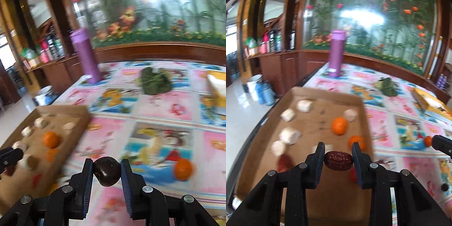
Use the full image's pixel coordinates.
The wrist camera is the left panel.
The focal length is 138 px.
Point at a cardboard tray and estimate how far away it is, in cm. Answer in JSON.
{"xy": [62, 115], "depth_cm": 37.9}
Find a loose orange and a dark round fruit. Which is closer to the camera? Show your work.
Loose orange: pixel (183, 168), depth ≈ 16.5 cm
Dark round fruit: pixel (107, 170), depth ≈ 10.9 cm
Depths: 10.9 < 16.5
Answer: dark round fruit
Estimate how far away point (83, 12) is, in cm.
106.6
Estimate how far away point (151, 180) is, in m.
0.189
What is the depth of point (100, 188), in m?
0.203
